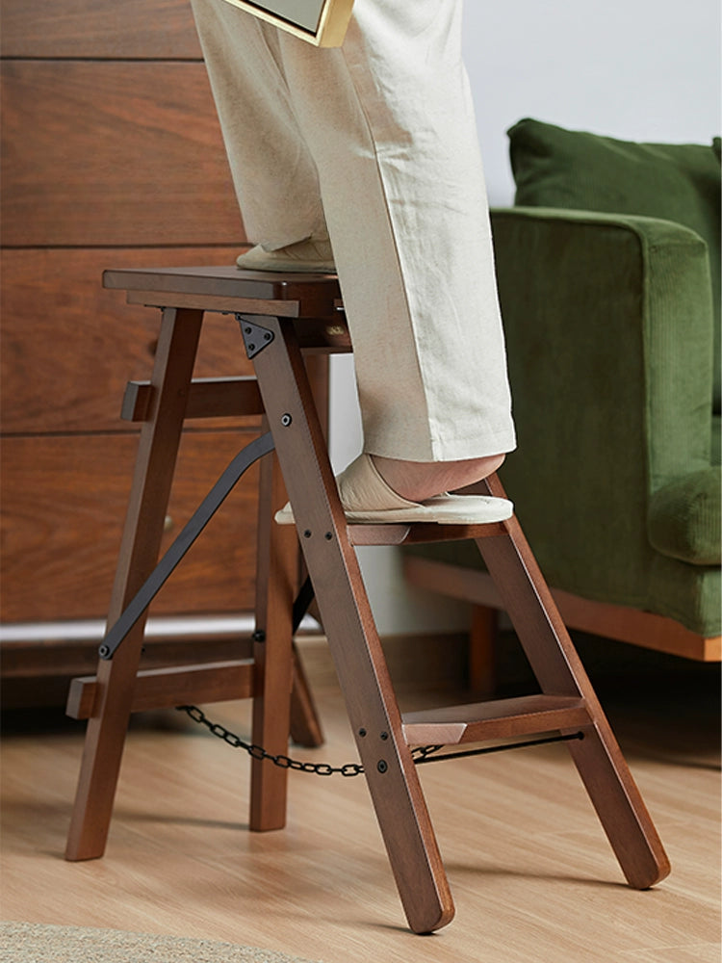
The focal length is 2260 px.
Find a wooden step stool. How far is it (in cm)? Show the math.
Pixel: (342, 599)
Opposite edges: (120, 272), (640, 888)
Span in pixels = sqrt((640 - 120)^2 + (888 - 272)^2) = 806 px
True span ≈ 82.7 cm
Distance from the camera = focal length * true span / span in pixels = 2260 * 82.7 / 806 = 231.9 cm
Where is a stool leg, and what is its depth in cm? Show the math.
Pixel: (349, 631)
Opposite edges: (268, 318), (431, 929)
Span in pixels = sqrt((431 - 268)^2 + (929 - 318)^2) = 632 px
True span ≈ 62.1 cm
Distance from the camera = focal length * true span / span in pixels = 2260 * 62.1 / 632 = 222.1 cm
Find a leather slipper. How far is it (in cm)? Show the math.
Pixel: (397, 508)
Opposite edges: (285, 505), (512, 512)
Span in pixels = sqrt((512 - 285)^2 + (512 - 505)^2) = 227 px
True span ≈ 22.6 cm
Distance from the camera = focal length * true span / span in pixels = 2260 * 22.6 / 227 = 225.0 cm
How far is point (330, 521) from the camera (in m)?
2.23
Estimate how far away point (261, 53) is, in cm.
224.7
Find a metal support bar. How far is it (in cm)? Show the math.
Pixel: (185, 541)
Opposite edges: (100, 657), (268, 431)
Span in pixels = sqrt((268 - 100)^2 + (657 - 431)^2) = 282 px
True span ≈ 29.6 cm
Distance from the camera = focal length * true span / span in pixels = 2260 * 29.6 / 282 = 237.2 cm
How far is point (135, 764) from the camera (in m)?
2.88
